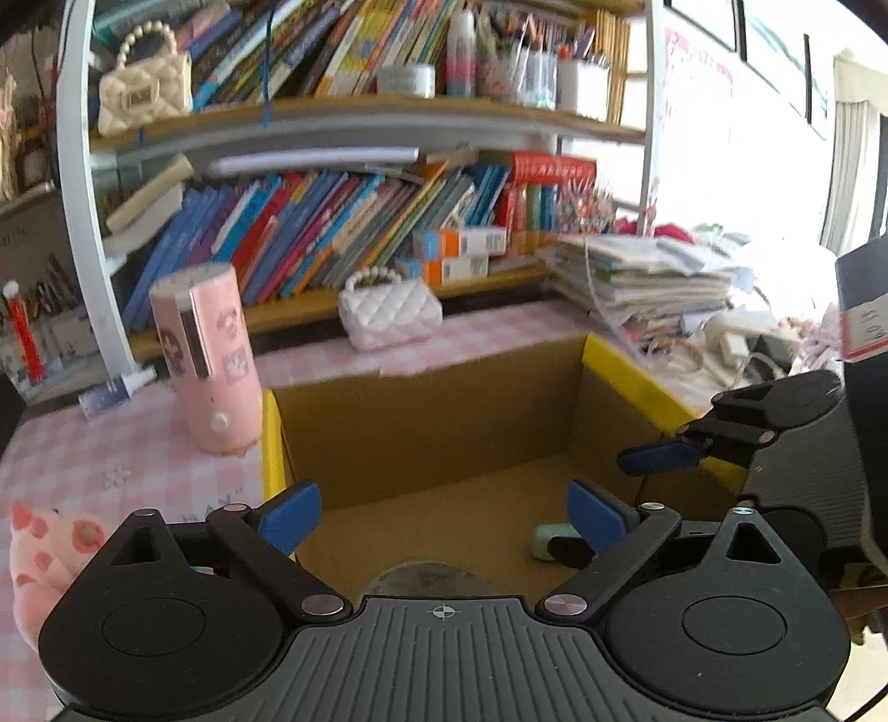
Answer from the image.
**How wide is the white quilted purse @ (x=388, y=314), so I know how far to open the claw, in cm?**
13.0 cm

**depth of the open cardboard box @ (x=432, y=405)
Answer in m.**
0.281 m

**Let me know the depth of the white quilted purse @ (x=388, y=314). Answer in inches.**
20.3 in

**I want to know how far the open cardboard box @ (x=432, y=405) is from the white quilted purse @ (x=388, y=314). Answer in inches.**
10.4 in

